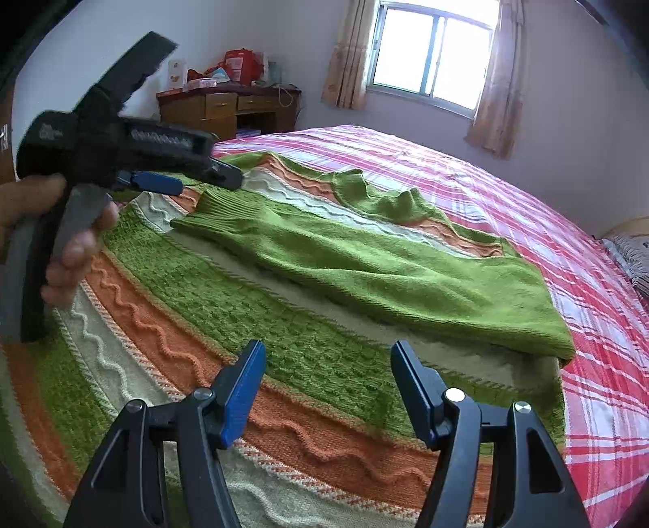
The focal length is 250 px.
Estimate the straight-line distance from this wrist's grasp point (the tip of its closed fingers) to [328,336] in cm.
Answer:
0.8

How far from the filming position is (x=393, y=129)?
5.741 feet

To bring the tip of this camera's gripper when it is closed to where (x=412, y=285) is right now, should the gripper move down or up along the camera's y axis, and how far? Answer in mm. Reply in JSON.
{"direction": "up", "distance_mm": 33}

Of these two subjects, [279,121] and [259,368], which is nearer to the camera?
[259,368]

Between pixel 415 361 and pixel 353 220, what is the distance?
0.191 metres

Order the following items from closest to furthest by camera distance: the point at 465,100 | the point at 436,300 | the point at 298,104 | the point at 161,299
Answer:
the point at 161,299, the point at 436,300, the point at 465,100, the point at 298,104

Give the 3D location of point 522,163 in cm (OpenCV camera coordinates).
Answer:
(155.6, -92.9, 136.4)

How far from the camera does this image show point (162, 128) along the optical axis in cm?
8.8

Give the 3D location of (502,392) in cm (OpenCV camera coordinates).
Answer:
(11.1, 7.1, 11.7)

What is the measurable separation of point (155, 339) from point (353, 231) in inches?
7.42

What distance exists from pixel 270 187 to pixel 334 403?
255 millimetres

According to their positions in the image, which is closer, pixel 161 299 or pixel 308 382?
pixel 308 382

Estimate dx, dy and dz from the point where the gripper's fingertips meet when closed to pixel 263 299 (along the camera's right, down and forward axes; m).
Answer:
(-0.040, -0.025, 0.020)

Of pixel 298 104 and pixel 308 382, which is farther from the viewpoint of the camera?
pixel 298 104

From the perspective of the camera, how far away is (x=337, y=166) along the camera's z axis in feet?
1.345

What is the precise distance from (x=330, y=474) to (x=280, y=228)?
16.5 cm

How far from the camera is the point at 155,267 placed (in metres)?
0.154

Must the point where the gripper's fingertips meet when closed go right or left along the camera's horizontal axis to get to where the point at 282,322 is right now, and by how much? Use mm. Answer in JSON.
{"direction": "left", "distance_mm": 26}

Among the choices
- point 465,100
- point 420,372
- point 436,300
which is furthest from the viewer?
point 465,100

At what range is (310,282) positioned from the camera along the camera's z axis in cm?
15.4

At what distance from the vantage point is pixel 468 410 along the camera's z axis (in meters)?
0.062

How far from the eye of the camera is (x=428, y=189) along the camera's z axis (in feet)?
1.356

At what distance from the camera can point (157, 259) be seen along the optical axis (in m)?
0.162

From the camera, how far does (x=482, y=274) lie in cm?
20.2

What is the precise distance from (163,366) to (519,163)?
7.476 ft

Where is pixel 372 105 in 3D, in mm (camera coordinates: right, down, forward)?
(385, -1459, 1701)

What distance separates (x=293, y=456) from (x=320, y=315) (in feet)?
0.266
